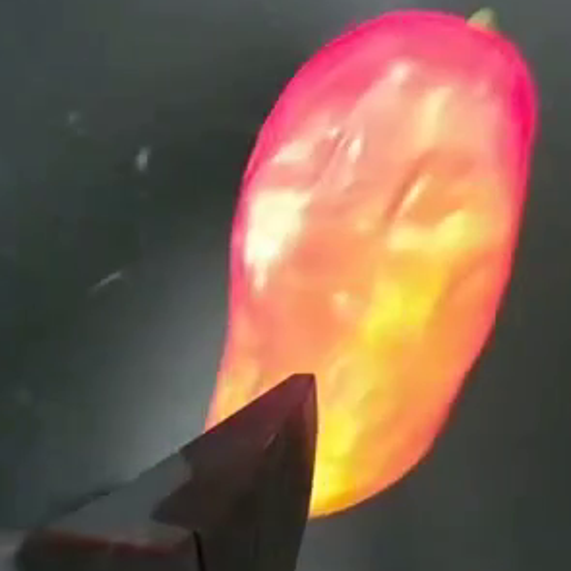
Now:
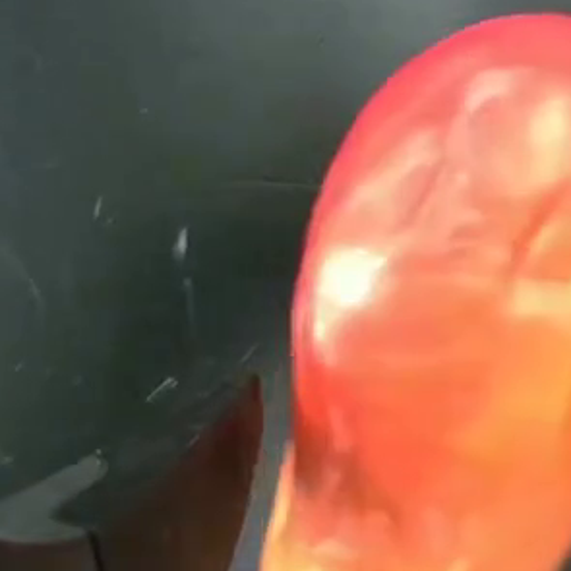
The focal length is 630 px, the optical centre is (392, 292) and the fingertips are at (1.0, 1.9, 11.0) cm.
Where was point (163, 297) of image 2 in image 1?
[122, 200]
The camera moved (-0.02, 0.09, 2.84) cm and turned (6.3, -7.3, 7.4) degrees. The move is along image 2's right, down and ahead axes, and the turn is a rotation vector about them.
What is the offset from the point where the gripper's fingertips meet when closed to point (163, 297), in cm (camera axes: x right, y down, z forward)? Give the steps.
Match in image 1: (122, 200)
Lens distortion: small
Without the rotation = (122, 200) rotated by (-6.3, 7.3, -7.4) degrees = (209, 301)
Shift in x = 209 − 163 = 46 px
Pixels from centre = 209 − 392 = -183 px
Depth = (focal length × move right − pixels from centre × move ahead) ÷ shift = (630 × (-0.02) − (-183) × 2.84) ÷ 46 = (-12.6 − (-519.72)) ÷ 46 = 507.12 ÷ 46 = 11.0 cm
Right of the camera = (x − centre x) × depth ÷ focal length = (163 − 392) × 11.0 ÷ 630 = -4.0 cm
Down from the camera = (y − centre y) × depth ÷ focal length = (297 − 292) × 11.0 ÷ 630 = 0.1 cm
Offset = (right, down, depth) − fingertips = (-4.0, 0.1, 11.0) − (1.0, 1.9, 11.0) = (-5.0, -1.8, 0.0) cm
Between the fingers? no
